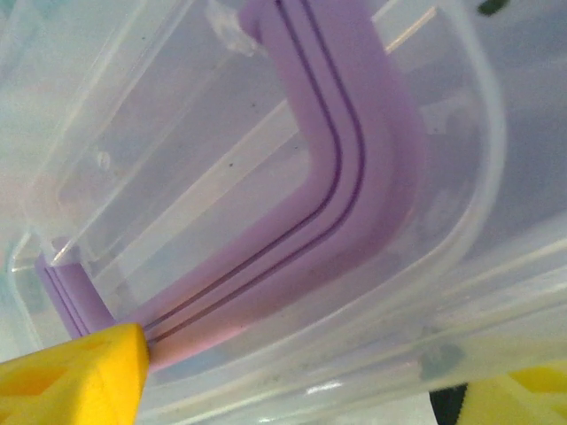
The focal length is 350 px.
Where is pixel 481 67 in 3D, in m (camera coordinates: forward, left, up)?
(0.147, -0.086, 0.062)

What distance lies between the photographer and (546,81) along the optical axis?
0.450 feet

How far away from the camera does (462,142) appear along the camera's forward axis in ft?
0.504

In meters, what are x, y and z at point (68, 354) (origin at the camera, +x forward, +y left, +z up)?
(0.074, 0.045, -0.030)

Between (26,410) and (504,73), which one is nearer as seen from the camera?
(26,410)

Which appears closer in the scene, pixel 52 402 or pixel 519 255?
pixel 52 402

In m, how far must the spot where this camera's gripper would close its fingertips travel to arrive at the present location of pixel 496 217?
0.117

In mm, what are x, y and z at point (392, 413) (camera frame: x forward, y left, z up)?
(187, -61, -108)

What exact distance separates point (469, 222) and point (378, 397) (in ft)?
0.349

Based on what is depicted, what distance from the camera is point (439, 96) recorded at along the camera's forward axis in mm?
154

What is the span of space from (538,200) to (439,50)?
0.077 metres

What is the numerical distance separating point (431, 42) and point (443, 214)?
0.077 meters

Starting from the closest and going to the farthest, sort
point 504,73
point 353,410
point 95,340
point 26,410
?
point 26,410, point 95,340, point 504,73, point 353,410

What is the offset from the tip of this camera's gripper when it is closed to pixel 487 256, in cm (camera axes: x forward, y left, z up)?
(6.6, -9.4, 1.5)

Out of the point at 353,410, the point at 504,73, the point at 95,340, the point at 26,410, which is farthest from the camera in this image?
the point at 353,410

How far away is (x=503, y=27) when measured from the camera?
0.142 m

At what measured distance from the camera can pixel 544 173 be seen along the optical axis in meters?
0.142

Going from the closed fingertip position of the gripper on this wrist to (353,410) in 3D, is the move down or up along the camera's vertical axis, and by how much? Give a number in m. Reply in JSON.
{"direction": "down", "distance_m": 0.077}

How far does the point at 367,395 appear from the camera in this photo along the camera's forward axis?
0.191 metres

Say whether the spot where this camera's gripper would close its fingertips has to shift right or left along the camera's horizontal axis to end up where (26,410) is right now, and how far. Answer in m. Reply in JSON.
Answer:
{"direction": "left", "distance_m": 0.043}

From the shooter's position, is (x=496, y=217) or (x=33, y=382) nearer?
(x=33, y=382)

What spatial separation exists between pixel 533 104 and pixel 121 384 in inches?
6.83

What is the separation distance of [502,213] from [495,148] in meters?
0.029

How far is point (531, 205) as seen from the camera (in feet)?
0.480

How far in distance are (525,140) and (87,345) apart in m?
0.170

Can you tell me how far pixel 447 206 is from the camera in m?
0.161

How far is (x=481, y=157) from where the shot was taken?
15.2 cm
